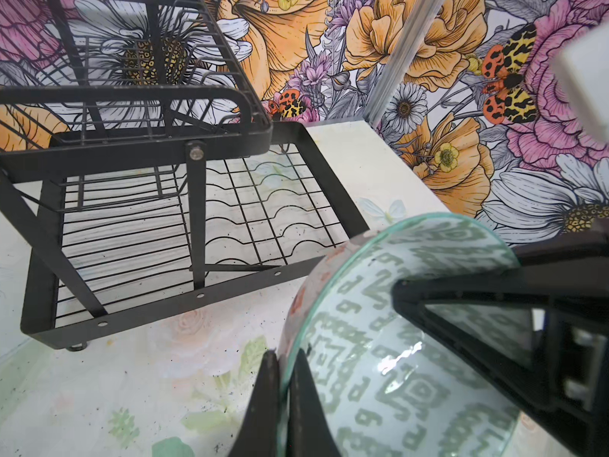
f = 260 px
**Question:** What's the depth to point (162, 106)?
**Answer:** 369 mm

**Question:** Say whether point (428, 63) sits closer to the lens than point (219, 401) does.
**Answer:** Nope

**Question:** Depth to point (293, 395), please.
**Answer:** 74 mm

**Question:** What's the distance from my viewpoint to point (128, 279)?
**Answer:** 311 mm

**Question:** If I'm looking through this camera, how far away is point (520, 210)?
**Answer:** 559 mm

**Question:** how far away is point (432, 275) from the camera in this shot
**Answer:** 136 mm

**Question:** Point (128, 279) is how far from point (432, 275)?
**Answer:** 340 mm

